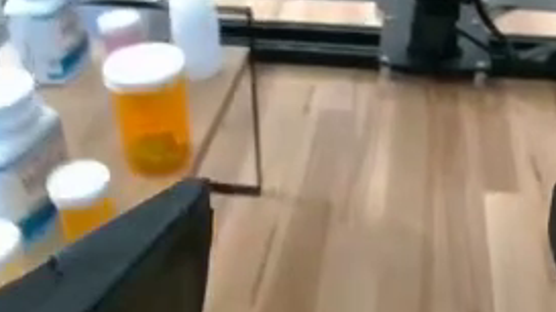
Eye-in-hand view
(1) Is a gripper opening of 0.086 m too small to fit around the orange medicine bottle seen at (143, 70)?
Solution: No.
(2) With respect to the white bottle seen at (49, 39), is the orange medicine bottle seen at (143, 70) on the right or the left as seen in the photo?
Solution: Right.
